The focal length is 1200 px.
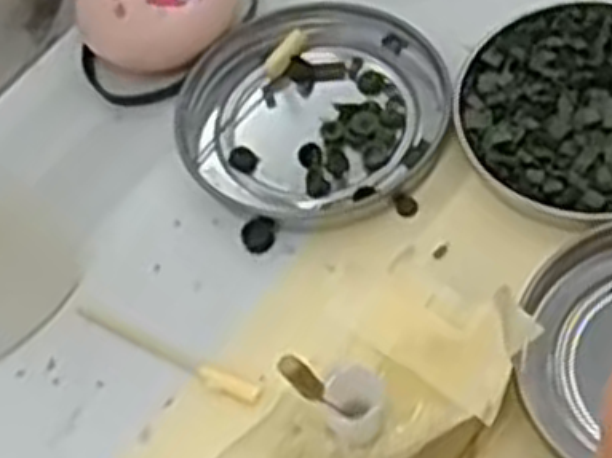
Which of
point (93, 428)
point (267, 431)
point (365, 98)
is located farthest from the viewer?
point (365, 98)

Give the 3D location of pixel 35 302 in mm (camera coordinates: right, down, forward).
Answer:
(-72, 20, 335)

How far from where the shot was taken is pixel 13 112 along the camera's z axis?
38.0 cm

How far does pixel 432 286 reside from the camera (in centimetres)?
28.7

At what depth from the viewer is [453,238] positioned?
0.33 m

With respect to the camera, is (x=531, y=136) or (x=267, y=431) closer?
(x=267, y=431)

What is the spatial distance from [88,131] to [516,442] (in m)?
0.17

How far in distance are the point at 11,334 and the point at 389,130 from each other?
0.12 m

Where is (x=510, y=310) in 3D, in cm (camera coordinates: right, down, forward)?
(4.8, 1.9, 28.2)

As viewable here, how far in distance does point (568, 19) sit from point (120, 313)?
0.513ft

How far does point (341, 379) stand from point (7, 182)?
0.10 meters

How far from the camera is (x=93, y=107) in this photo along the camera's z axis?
1.240 feet

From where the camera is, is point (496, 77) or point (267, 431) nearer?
point (267, 431)

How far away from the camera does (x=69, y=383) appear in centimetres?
32.8

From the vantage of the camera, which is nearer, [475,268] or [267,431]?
[267,431]

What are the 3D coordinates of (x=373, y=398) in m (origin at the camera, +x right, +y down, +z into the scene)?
(0.015, 0.037, 0.265)

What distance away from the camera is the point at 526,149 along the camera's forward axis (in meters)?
0.33

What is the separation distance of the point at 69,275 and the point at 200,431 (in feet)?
0.20

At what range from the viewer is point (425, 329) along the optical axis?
11.03 inches

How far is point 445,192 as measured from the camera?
33.9 centimetres

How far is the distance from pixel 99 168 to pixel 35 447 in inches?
3.47

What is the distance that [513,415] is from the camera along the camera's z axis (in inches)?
11.65

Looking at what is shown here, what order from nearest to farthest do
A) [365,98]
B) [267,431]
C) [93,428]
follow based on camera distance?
[267,431] < [93,428] < [365,98]
